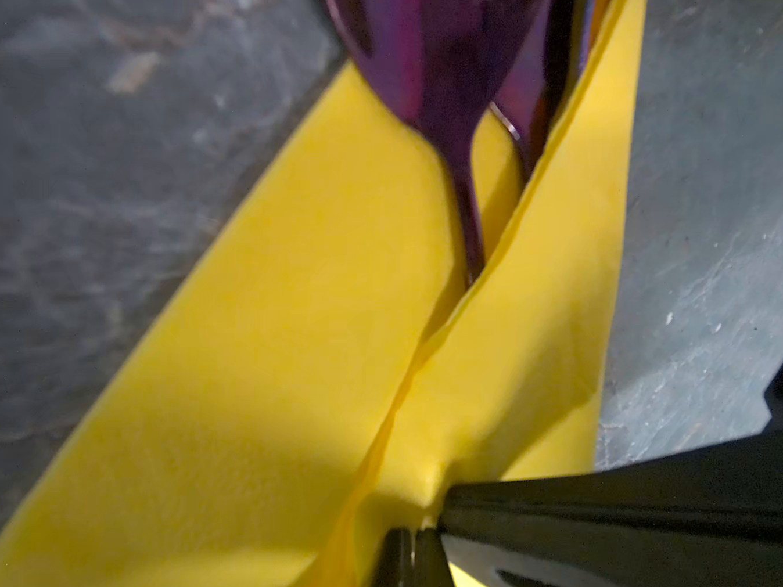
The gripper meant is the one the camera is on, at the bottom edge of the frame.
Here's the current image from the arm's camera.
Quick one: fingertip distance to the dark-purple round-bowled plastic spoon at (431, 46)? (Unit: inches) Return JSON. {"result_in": 3.8}
